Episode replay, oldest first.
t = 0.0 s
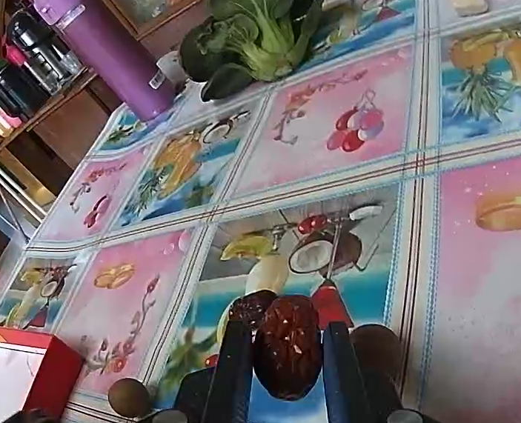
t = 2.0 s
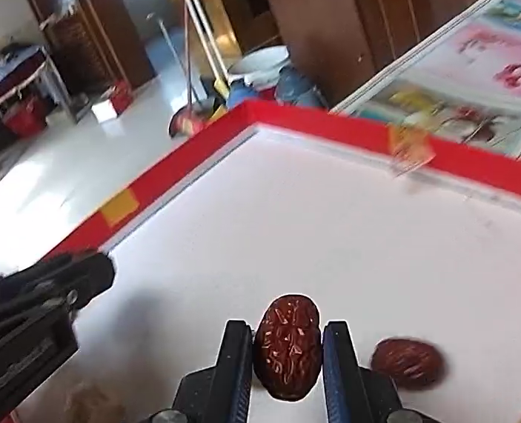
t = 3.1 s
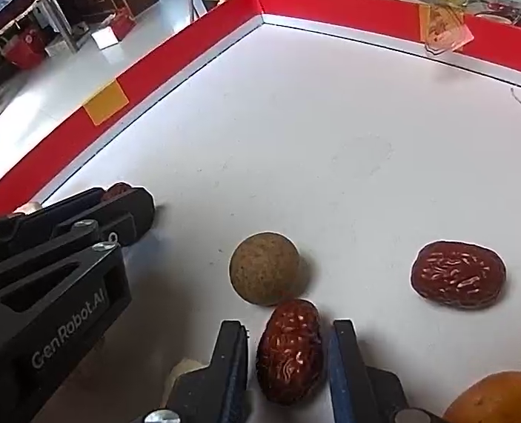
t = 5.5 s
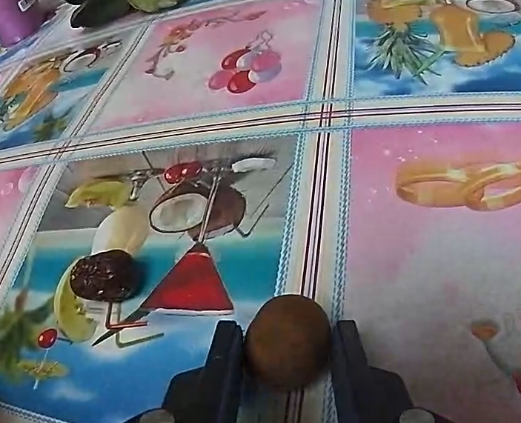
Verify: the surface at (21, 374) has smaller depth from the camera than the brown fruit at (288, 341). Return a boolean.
false

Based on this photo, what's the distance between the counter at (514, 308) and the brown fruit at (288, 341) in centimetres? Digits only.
6.9

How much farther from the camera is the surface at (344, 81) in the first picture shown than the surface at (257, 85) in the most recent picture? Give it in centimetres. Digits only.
11.0

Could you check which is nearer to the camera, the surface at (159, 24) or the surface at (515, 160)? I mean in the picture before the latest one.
surface at (515, 160)

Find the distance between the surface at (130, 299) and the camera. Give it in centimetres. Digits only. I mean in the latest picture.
16.1

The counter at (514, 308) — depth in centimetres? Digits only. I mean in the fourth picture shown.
11.9

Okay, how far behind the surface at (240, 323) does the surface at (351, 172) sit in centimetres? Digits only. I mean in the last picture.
2.8

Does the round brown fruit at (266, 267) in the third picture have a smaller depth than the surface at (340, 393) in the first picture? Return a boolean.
false

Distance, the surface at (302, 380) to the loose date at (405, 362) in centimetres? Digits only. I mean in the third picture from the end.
5.9

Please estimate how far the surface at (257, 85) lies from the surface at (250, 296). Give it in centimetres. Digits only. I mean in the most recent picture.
11.9

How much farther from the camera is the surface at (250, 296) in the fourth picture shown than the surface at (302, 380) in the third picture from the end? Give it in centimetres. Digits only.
3.2

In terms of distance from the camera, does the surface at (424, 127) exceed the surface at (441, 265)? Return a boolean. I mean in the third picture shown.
true

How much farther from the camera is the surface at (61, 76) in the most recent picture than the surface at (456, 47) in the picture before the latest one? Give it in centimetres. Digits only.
12.9

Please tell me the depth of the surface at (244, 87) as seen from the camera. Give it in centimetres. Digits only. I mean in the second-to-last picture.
24.6

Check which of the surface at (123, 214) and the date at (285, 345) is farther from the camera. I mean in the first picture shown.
surface at (123, 214)

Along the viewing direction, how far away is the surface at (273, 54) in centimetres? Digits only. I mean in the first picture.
38.3

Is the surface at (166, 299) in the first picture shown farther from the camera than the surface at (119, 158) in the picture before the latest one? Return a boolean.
true

